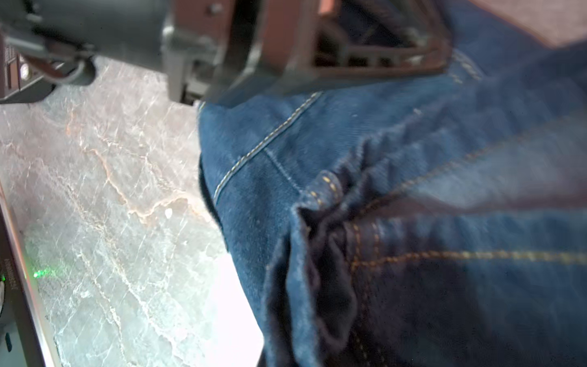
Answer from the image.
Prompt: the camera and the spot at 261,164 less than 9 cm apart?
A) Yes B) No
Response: B

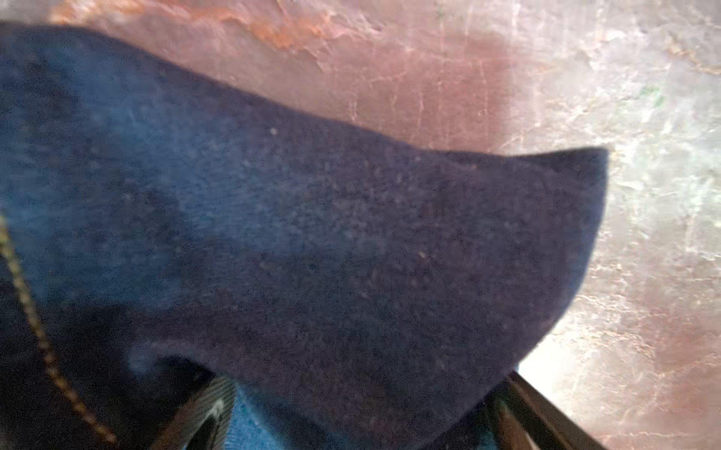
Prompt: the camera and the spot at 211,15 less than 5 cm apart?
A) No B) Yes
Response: A

